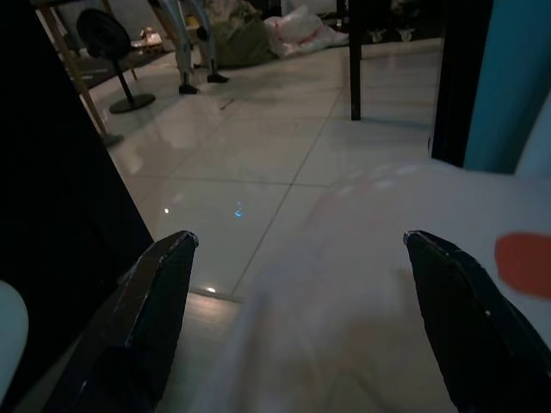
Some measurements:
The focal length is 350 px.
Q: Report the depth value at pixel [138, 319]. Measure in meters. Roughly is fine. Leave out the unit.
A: 0.07
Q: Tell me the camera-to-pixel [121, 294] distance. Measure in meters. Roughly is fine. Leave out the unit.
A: 0.07
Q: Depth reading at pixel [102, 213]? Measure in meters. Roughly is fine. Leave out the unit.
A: 0.89
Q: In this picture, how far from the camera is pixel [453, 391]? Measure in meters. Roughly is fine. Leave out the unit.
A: 0.08
